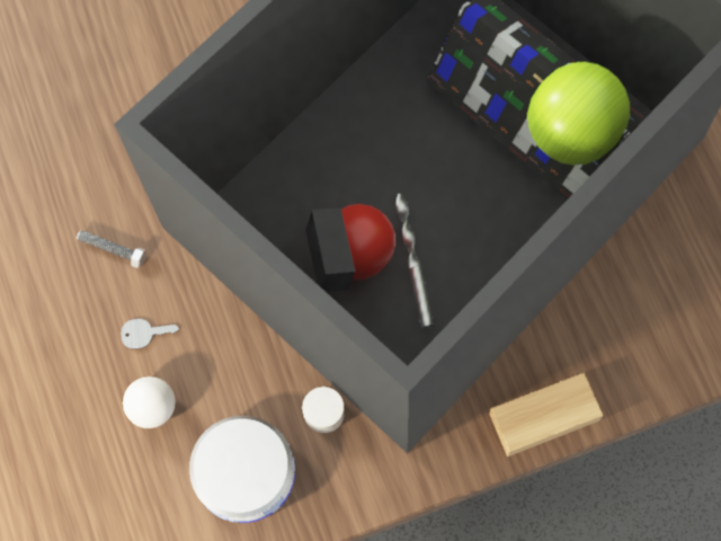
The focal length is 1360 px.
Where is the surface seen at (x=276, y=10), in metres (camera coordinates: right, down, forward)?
(-0.066, -0.203, 1.069)

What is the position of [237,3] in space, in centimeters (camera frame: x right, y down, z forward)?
(-11.7, -25.3, 130.0)

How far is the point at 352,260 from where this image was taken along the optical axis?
43.61 inches

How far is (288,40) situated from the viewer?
112.5cm

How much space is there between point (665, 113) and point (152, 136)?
1.253 ft

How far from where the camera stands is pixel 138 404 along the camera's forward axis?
113.5 cm

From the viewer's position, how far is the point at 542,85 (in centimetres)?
109.3

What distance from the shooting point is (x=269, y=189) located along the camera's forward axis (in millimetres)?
1235

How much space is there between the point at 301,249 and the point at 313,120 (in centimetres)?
12.7

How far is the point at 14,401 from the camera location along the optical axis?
3.876ft

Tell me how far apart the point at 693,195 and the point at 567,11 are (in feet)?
0.66

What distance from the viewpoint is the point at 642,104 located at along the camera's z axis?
1.25 meters

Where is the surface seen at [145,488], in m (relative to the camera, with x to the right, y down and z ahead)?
(-0.181, 0.184, 1.154)

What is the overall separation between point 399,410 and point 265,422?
153 mm

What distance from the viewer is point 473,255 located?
1209 millimetres

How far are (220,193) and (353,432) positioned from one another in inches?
9.85

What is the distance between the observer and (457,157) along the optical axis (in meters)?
1.24

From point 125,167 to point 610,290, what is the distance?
17.76 inches
